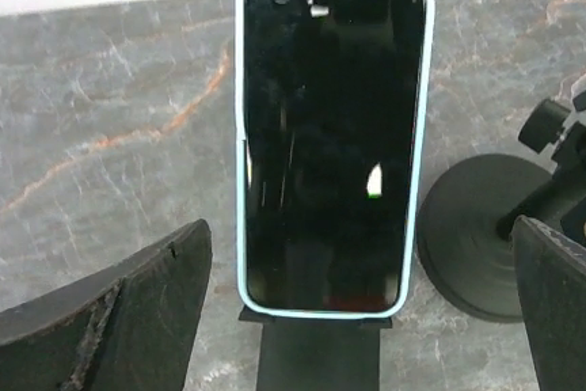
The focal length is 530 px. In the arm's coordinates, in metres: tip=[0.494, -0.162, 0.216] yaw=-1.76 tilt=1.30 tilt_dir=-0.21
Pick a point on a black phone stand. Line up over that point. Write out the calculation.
Black phone stand: at (316, 363)
Spot straight below the gripper: (351, 297)
Offset right in the image ~ -0.018 m
Offset up in the image ~ -0.021 m
Image right, in the arm's axes = (cos(yaw), sin(yaw)) = (cos(-1.76), sin(-1.76)) = (-0.188, -0.982)
Image up, in the arm's axes = (-sin(yaw), cos(yaw)) = (0.982, -0.188)
Move = offset right * image right + offset up * image up = -0.018 * (-0.188, -0.982) + (-0.021) * (0.982, -0.188) = (-0.017, 0.022) m
New position = tip + move = (0.494, -0.162) + (-0.017, 0.022) = (0.477, -0.140) m
Distance to move = sqrt((-0.017)**2 + 0.022**2) = 0.028 m
Lined up before the move (within 0.02 m)? 0.028 >= 0.02, so no
